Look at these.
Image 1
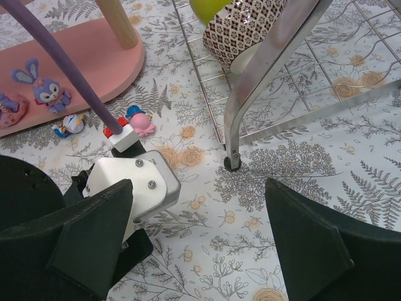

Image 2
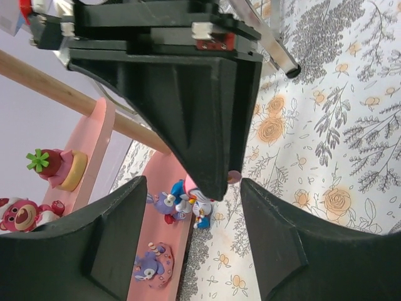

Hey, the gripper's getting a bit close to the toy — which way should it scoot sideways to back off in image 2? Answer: right
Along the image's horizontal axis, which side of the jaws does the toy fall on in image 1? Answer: left
